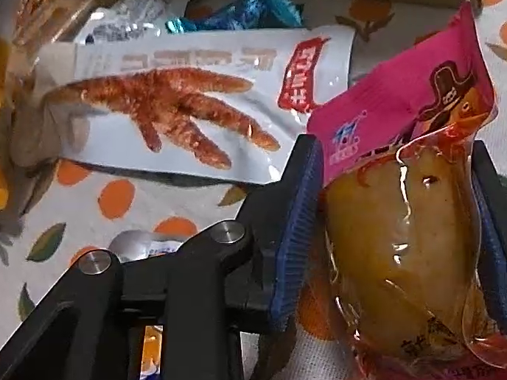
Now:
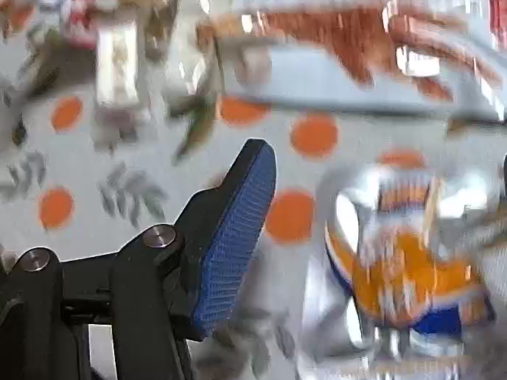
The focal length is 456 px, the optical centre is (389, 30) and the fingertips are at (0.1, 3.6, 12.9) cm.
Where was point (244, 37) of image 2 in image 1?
[72, 105]
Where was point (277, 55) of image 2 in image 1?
[94, 121]
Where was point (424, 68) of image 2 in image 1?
[202, 132]
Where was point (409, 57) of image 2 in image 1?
[191, 121]
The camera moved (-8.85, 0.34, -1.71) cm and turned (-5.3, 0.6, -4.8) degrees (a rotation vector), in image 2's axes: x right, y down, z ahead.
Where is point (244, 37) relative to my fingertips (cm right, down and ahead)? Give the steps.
Same point in image 1: (72, 105)
Lens distortion: too large to triangulate
Depth ≈ 18.7 cm
Right of the camera ≈ -6.2 cm
Down from the camera ≈ 0.3 cm
Offset = (right, down, depth) − fingertips = (-6.2, 0.3, 18.7) − (0.1, 3.6, 12.9) = (-6.3, -3.3, 5.8) cm
Between the fingers? no
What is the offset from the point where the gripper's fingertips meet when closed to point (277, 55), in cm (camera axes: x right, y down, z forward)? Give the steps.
Same point in image 1: (94, 121)
Lens distortion: too large to triangulate
Depth ≈ 18.7 cm
Right of the camera = (x − centre x) × depth / focal length = (277 − 389) × 18.7 / 456 = -4.6 cm
Down from the camera = (y − centre y) × depth / focal length = (55 − 30) × 18.7 / 456 = 1.0 cm
Offset = (right, down, depth) − fingertips = (-4.6, 1.0, 18.7) − (0.1, 3.6, 12.9) = (-4.7, -2.6, 5.8) cm
Between the fingers? no
